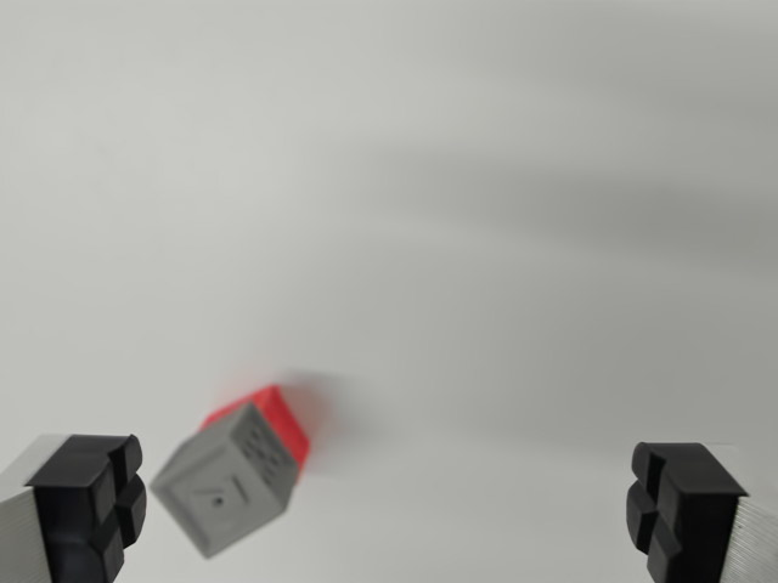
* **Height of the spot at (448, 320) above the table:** 0 millimeters
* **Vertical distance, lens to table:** 399 millimeters
